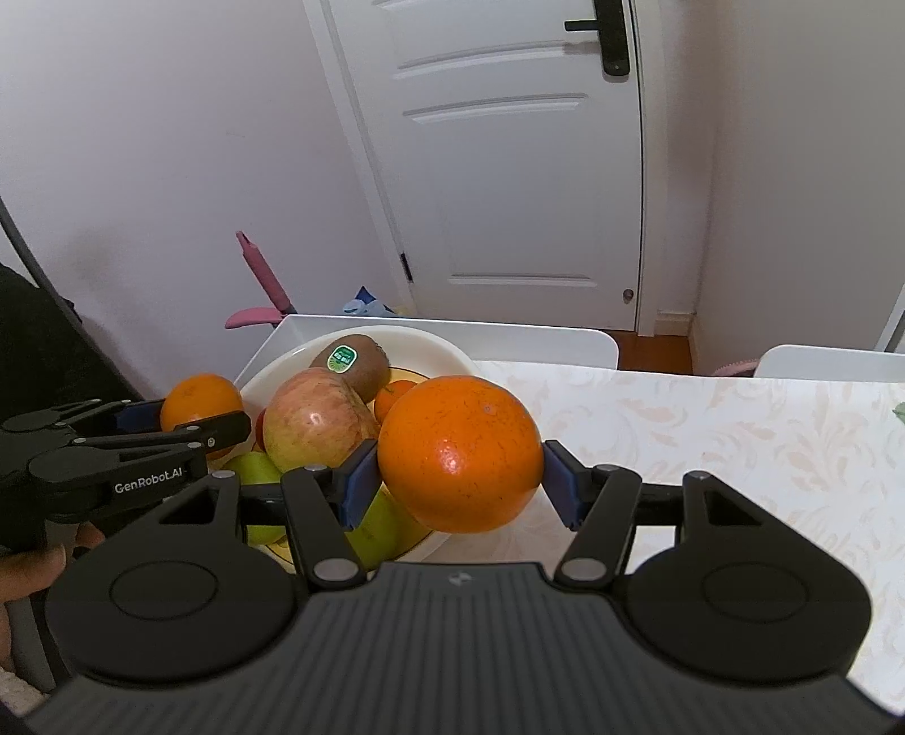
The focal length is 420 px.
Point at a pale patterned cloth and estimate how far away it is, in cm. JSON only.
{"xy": [793, 455], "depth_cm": 20.3}
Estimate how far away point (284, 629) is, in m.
0.043
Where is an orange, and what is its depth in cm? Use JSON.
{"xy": [460, 455], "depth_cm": 11.4}
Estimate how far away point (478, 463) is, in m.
0.114
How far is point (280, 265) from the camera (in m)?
0.957
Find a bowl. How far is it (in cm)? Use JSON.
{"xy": [419, 355], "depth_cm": 30.6}
